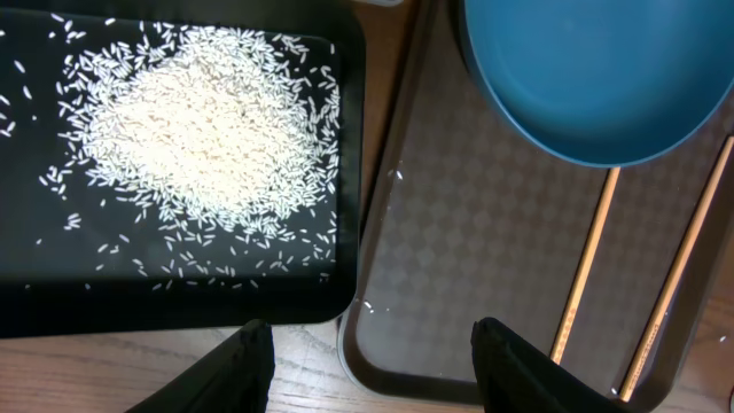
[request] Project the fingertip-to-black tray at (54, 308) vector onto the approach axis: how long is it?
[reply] about 10.3cm
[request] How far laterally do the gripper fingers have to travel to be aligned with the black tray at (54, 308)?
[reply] 19.1cm left
